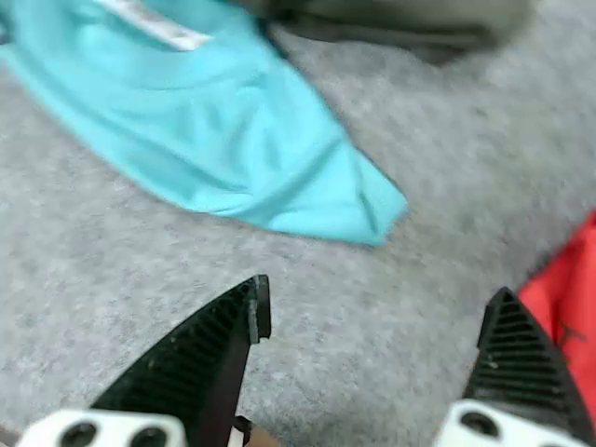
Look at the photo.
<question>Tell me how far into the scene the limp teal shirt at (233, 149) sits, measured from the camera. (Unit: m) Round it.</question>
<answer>0.20</answer>
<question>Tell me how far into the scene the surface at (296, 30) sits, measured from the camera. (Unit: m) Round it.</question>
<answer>0.21</answer>
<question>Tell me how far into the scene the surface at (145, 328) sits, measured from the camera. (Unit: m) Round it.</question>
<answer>0.24</answer>
